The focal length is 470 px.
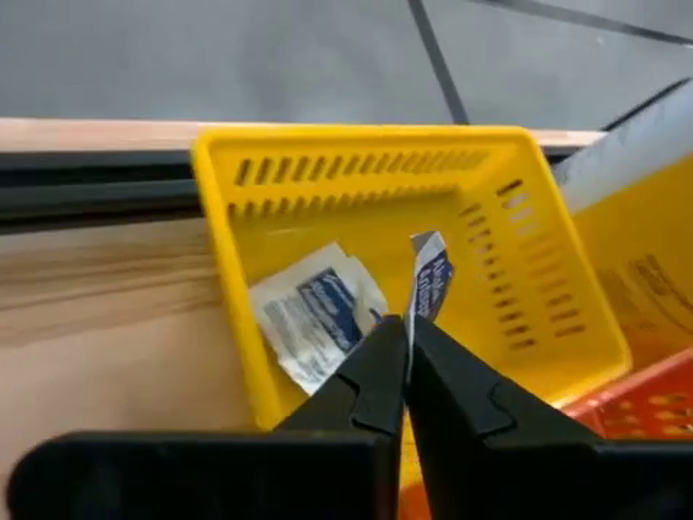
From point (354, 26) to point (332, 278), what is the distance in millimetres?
1613

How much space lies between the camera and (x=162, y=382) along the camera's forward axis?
16.3 centimetres

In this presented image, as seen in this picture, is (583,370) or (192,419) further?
(583,370)

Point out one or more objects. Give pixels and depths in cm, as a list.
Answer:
- yellow basket (374, 247): 21.5 cm

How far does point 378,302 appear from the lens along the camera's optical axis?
0.658 feet

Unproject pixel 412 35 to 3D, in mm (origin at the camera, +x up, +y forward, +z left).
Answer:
(828, 1716, -243)

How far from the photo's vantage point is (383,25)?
166.5 centimetres

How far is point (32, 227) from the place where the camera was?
0.529 ft

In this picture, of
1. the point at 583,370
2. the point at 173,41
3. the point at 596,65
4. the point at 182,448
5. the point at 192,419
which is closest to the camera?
the point at 182,448

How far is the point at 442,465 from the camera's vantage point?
0.077 meters

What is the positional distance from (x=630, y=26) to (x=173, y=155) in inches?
130.35

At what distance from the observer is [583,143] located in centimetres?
29.6

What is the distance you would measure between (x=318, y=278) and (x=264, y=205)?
0.119ft

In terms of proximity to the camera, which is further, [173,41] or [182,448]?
[173,41]

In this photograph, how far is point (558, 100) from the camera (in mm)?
2004

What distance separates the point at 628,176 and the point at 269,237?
0.482 feet

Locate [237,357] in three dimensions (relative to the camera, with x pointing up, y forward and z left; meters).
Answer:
(-0.037, 0.177, 0.041)

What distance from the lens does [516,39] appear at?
6.692 feet
